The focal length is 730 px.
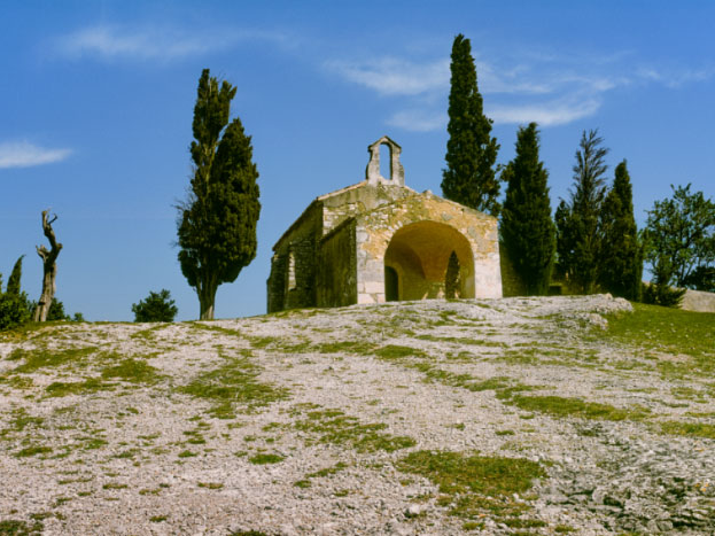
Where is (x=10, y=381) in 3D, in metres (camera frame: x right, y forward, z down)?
(-6.70, 13.32, 2.20)

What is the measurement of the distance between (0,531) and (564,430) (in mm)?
6003

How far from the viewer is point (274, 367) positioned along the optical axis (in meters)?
14.2

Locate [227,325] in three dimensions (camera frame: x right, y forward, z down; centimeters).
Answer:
(-369, 2014, 162)

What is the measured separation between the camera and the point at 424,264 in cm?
3307

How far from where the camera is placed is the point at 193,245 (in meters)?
30.7

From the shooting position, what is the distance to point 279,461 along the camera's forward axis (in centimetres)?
761

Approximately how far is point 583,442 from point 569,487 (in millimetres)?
1546

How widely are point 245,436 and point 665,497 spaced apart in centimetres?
466

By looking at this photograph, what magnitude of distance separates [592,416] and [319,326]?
10943mm

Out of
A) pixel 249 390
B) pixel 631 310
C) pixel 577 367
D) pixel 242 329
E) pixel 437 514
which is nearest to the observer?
pixel 437 514

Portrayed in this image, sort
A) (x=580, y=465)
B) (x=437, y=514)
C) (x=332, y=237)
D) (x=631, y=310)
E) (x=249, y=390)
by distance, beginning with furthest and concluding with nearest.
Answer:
(x=332, y=237)
(x=631, y=310)
(x=249, y=390)
(x=580, y=465)
(x=437, y=514)

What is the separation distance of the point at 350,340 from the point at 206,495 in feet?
36.4

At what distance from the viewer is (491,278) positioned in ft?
86.7

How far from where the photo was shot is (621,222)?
122 ft

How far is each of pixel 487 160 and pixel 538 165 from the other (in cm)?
271

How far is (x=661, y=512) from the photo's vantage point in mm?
5849

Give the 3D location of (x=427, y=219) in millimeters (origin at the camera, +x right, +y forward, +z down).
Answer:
(2360, 25941, -1689)

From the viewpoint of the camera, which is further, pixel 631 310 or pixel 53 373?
pixel 631 310

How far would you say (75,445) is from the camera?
8.53 meters

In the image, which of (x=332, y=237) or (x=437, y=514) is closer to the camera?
(x=437, y=514)

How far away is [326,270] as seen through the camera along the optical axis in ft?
98.2

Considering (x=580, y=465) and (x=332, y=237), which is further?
(x=332, y=237)
